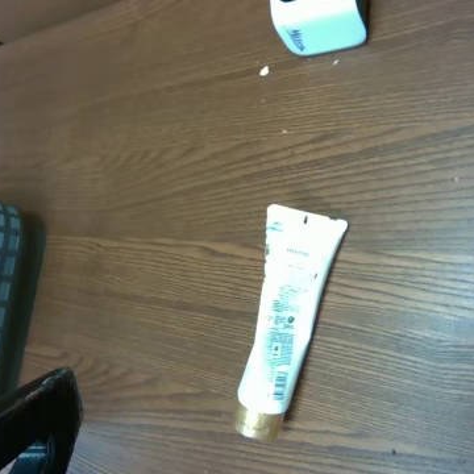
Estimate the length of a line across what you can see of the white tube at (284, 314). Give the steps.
Real size ≈ 21.3 cm
Edge pixels: (256, 437), (308, 212)
Size in the image = √((308 − 256)² + (437 − 212)²) = 231 px
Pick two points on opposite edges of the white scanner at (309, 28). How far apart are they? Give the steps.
Real size ≈ 9.3 cm
Edge pixels: (274, 28), (366, 28)
Size in the image = 366 − 274 = 92 px
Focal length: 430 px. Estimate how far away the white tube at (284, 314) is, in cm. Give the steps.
Depth = focal length × real size ÷ size in the image = 430 × 21.3 ÷ 231 = 39.6 cm
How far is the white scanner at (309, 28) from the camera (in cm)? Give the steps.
Depth = focal length × real size ÷ size in the image = 430 × 9.3 ÷ 92 = 43.5 cm
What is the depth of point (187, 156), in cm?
54.2
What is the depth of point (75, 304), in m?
0.601
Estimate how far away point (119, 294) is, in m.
0.561
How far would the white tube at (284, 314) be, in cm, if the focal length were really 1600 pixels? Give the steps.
Depth = focal length × real size ÷ size in the image = 1600 × 21.3 ÷ 231 = 147.5 cm
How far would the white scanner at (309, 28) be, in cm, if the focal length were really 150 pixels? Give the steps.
Depth = focal length × real size ÷ size in the image = 150 × 9.3 ÷ 92 = 15.2 cm
